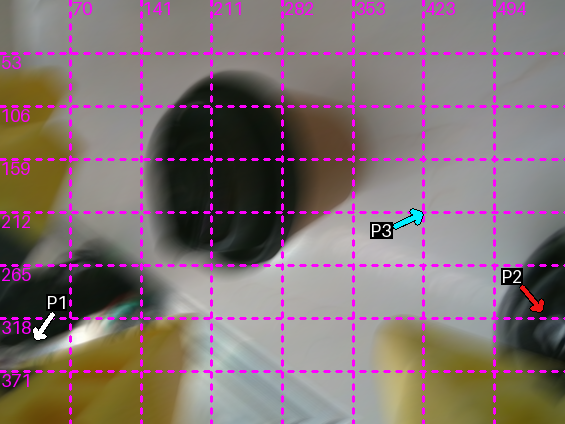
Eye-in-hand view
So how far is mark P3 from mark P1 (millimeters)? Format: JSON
{"result_mm": 441}
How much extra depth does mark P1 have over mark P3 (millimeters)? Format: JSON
{"result_mm": 201}
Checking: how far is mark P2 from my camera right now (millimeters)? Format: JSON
{"result_mm": 135}
